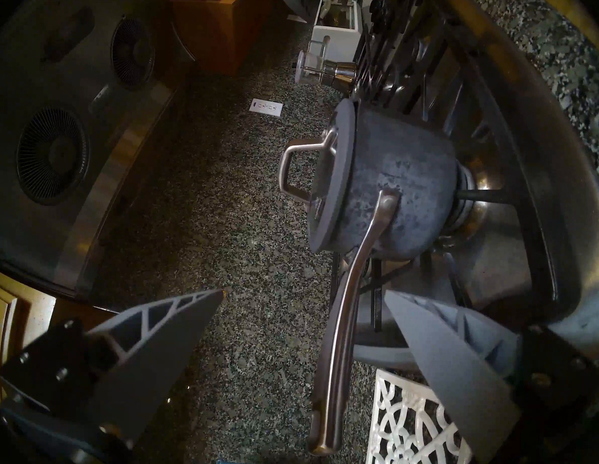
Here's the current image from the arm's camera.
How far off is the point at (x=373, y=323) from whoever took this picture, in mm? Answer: 319
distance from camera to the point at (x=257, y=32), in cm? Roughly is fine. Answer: 102
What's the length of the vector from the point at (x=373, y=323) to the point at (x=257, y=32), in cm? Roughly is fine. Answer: 130
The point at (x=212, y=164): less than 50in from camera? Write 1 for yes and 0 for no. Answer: 1
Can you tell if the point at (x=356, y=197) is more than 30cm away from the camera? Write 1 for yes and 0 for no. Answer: 0
